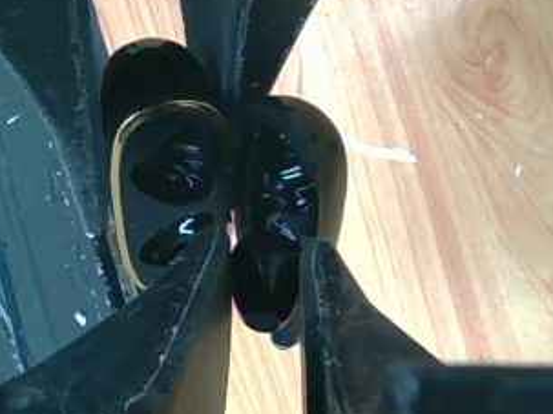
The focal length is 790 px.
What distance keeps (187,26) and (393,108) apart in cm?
15.3

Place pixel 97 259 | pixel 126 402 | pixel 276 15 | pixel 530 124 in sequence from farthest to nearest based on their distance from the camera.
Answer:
pixel 97 259 > pixel 530 124 > pixel 276 15 > pixel 126 402

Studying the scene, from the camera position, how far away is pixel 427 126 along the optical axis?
0.989 feet

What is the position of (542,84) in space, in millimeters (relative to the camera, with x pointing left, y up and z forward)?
(-97, 45, 281)

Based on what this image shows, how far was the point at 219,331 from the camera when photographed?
0.390 ft

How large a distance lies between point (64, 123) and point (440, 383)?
0.12 m

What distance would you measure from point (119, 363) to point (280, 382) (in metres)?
0.26

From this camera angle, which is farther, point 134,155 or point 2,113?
point 2,113

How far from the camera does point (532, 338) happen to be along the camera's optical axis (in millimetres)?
291

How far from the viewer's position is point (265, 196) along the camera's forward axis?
0.478 feet

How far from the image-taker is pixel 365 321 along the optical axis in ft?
0.32

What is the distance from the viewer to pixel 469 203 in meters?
0.30

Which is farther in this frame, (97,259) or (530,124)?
(97,259)

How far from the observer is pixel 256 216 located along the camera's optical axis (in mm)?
146

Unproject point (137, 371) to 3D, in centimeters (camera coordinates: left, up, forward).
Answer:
(1.5, -1.7, 8.4)

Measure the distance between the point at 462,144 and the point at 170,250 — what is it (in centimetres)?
17.2

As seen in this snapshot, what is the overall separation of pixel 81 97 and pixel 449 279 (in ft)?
0.66

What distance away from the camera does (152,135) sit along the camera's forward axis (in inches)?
5.52

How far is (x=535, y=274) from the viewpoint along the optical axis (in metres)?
0.29

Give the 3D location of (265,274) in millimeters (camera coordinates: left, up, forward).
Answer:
(2, -12, 141)

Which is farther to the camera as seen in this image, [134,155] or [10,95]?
[10,95]

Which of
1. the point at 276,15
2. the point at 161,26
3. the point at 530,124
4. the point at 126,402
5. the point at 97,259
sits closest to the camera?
the point at 126,402

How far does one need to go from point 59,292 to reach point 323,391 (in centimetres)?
33.3
